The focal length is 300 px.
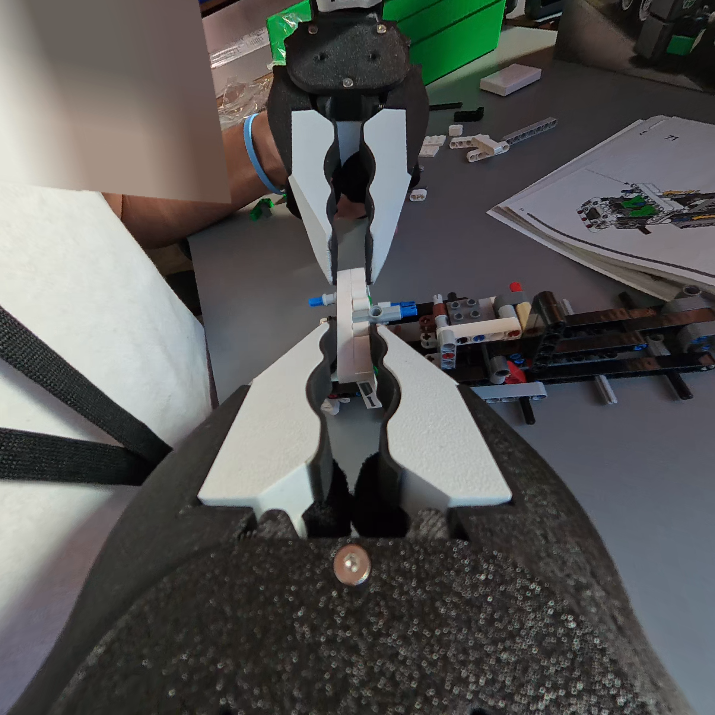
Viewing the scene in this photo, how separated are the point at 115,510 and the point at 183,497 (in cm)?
14.6

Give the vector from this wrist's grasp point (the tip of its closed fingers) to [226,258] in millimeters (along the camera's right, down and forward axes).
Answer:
(-140, -91, 171)

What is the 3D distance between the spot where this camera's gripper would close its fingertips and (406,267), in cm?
12.2

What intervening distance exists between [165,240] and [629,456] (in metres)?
0.47

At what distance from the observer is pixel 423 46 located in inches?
15.47

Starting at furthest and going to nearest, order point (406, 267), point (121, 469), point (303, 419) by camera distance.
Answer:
point (406, 267) → point (121, 469) → point (303, 419)

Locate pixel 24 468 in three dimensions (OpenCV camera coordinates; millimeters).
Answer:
(-130, 43, 117)

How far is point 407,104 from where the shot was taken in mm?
173

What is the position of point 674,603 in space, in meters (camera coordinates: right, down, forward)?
(0.123, 0.096, 0.117)

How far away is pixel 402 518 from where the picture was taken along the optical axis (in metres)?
0.15

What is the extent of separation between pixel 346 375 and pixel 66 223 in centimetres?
18.8

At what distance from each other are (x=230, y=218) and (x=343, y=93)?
0.802ft

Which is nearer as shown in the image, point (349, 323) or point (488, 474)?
point (488, 474)

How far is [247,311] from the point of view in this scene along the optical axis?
26.9 centimetres

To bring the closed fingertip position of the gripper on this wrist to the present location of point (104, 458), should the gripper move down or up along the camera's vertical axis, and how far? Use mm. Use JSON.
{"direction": "down", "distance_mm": 64}

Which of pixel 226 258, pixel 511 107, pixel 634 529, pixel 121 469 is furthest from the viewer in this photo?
pixel 511 107

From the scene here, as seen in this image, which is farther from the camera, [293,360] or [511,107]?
[511,107]

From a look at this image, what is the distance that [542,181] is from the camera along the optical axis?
262 millimetres

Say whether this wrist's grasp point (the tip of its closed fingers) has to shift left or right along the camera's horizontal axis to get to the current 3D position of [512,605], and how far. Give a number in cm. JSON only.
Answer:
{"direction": "right", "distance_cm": 2.4}

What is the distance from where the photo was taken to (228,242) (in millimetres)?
339

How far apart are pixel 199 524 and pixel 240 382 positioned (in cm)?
17.9

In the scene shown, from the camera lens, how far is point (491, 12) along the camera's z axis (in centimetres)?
40.1

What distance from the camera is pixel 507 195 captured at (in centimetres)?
26.7

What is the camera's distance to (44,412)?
0.13 metres

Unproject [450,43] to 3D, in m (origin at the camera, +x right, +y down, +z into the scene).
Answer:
(0.125, -0.423, 0.404)

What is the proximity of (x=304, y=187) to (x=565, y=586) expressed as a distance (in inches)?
7.44

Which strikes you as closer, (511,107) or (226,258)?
(226,258)
